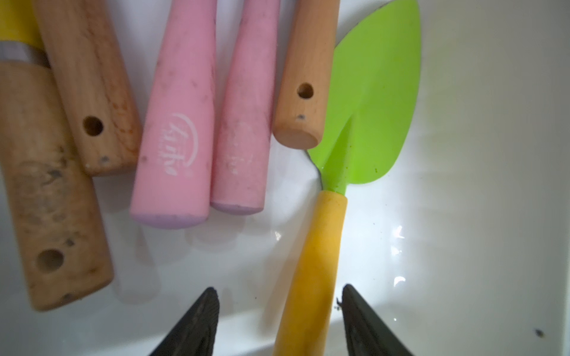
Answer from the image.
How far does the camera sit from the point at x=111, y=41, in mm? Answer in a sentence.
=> In camera coordinates, the point at x=111, y=41 has a depth of 76 millimeters.
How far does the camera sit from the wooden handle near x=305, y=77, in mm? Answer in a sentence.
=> In camera coordinates, the wooden handle near x=305, y=77 has a depth of 83 millimeters.
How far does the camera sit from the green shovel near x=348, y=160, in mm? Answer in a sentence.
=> In camera coordinates, the green shovel near x=348, y=160 has a depth of 119 millimeters.
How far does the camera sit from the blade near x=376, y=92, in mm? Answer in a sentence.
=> In camera coordinates, the blade near x=376, y=92 has a depth of 120 millimeters.
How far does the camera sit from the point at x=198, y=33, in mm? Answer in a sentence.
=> In camera coordinates, the point at x=198, y=33 has a depth of 79 millimeters.
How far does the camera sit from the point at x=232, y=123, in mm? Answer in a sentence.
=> In camera coordinates, the point at x=232, y=123 has a depth of 83 millimeters.
